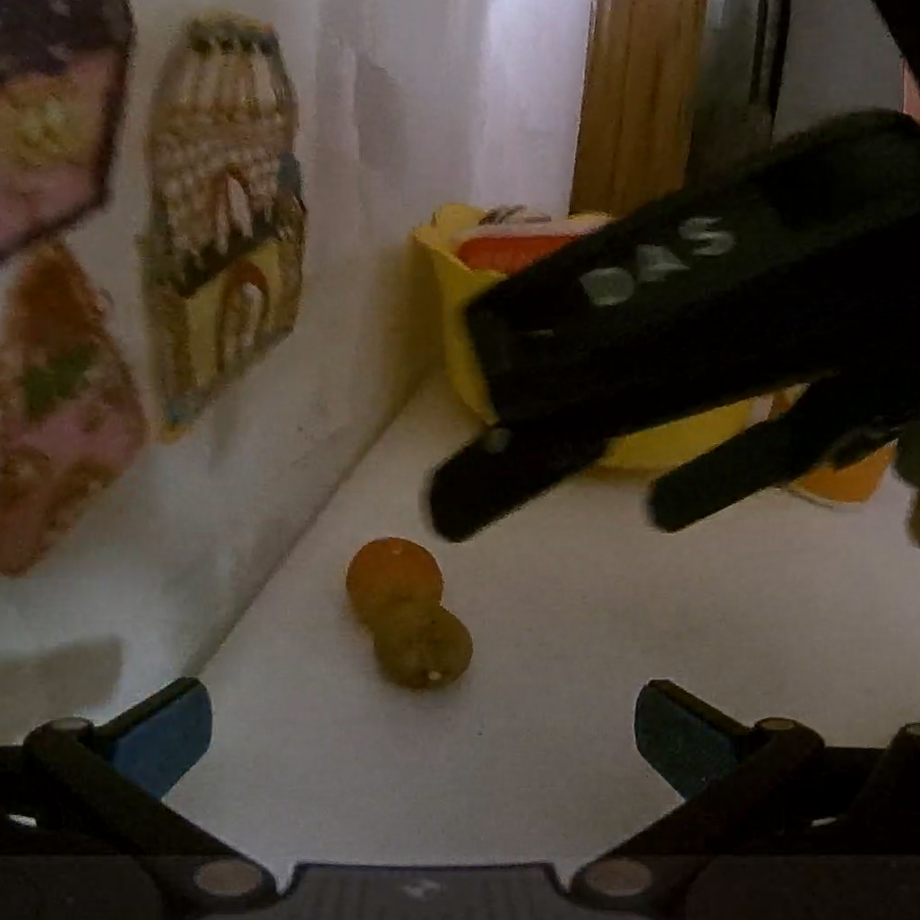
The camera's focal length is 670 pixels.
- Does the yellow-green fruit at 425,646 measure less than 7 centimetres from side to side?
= Yes.
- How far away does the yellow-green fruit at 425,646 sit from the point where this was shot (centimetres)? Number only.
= 19
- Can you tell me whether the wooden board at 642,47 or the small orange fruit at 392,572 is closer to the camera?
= small orange fruit
